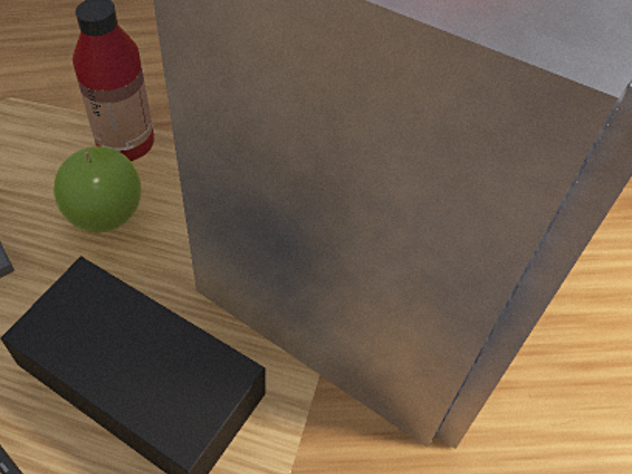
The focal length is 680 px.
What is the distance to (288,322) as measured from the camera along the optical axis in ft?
1.499

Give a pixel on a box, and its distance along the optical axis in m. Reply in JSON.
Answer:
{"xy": [138, 370], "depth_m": 0.428}

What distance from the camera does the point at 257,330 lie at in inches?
19.54

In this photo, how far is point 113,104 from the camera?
21.23 inches

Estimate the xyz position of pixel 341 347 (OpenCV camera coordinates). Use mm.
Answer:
(15, 69, 436)

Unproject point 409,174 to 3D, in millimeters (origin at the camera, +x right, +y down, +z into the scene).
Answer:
(38, -26, 295)

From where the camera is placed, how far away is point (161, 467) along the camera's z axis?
424 mm

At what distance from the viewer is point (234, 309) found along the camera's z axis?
1.626 feet

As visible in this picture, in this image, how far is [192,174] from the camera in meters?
0.401

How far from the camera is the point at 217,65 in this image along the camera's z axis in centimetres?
32.0

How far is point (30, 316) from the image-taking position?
44.6cm

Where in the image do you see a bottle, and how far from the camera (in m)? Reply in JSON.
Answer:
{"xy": [112, 81], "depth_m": 0.521}
